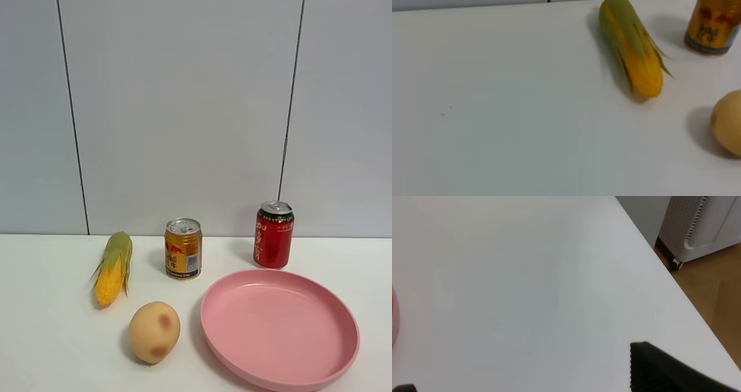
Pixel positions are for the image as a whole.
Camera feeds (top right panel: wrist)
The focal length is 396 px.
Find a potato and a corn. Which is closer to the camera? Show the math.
Potato: at (729, 124), depth ≈ 42.9 cm
Corn: at (631, 43), depth ≈ 50.4 cm
Compare the depths: 42.9 < 50.4
Answer: potato
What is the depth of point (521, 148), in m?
0.45
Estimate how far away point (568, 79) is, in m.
0.52
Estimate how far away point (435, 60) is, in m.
0.55
